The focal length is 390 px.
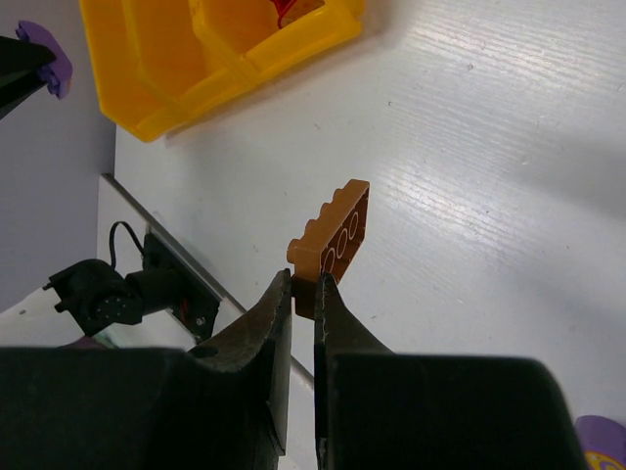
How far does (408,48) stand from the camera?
0.277 metres

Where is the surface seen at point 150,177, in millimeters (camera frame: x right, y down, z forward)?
(-260, -85, 585)

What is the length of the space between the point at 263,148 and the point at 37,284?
60.6 centimetres

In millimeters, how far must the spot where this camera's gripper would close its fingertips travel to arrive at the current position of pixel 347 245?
34

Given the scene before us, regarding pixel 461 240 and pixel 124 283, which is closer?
pixel 461 240

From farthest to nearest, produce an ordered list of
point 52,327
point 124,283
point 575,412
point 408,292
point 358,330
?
1. point 124,283
2. point 52,327
3. point 408,292
4. point 575,412
5. point 358,330

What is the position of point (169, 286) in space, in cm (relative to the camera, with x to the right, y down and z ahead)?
(-20.7, 7.3, 52.5)

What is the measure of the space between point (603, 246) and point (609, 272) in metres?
0.016

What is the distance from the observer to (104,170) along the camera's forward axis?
27.72 inches

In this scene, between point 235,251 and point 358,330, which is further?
point 235,251

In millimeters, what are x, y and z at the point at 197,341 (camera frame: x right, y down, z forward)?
(-179, 157, 555)

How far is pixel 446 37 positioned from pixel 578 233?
15.2 cm

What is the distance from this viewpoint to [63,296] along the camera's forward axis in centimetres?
44.5

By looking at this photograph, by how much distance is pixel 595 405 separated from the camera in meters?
0.234

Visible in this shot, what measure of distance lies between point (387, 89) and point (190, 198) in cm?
32.3

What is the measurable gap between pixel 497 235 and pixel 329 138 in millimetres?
163

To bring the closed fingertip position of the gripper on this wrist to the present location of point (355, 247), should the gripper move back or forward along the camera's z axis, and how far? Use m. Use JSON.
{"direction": "forward", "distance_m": 0.035}

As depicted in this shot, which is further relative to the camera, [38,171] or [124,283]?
[38,171]

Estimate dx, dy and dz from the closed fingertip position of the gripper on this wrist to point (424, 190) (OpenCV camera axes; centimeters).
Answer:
(8.4, -5.0, 13.8)

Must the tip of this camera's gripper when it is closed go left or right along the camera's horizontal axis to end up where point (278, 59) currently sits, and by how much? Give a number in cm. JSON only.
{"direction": "left", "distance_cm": 3.0}

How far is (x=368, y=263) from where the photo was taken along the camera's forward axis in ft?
1.094

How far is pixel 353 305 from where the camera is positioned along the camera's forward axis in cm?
35.3

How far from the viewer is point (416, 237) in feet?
0.979

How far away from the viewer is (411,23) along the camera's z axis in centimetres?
27.3

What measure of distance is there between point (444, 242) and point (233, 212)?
0.261 metres

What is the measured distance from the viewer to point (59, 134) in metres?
0.623

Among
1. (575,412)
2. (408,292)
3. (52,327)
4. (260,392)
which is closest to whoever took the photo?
(260,392)
